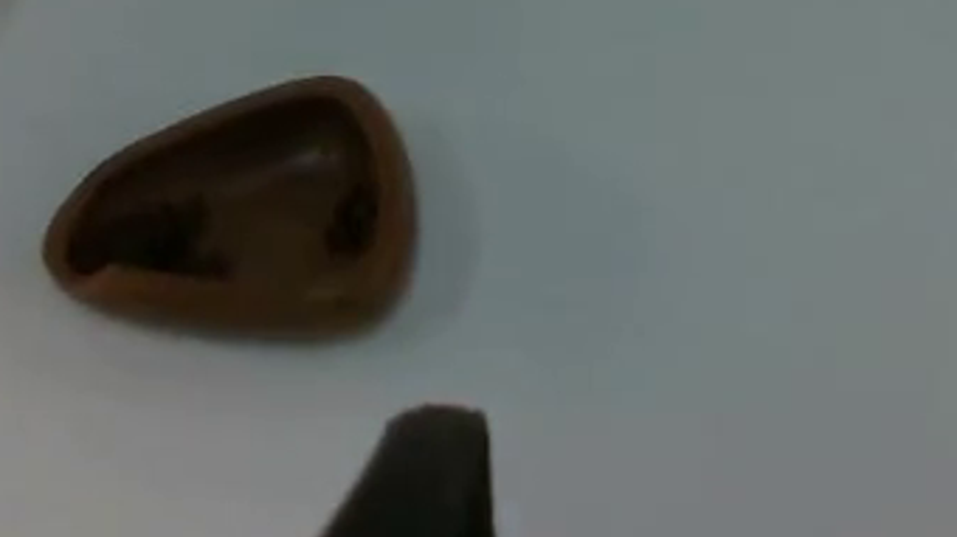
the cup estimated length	9 cm.
